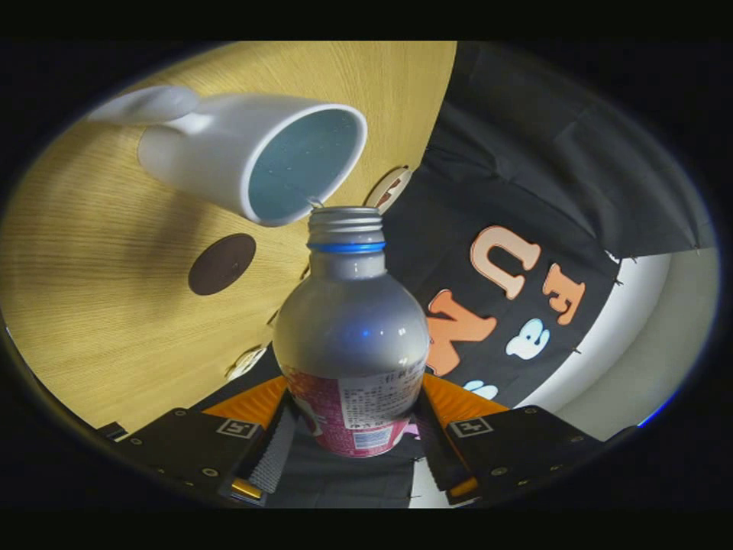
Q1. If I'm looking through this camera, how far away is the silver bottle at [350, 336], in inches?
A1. 3.3 inches

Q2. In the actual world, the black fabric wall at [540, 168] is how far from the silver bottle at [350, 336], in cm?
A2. 107.4 centimetres

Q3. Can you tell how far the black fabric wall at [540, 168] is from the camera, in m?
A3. 0.697 metres

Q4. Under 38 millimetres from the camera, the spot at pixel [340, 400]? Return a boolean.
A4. false

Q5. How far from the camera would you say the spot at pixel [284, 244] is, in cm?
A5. 40.4 centimetres

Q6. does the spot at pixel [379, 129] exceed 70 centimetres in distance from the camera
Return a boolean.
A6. false

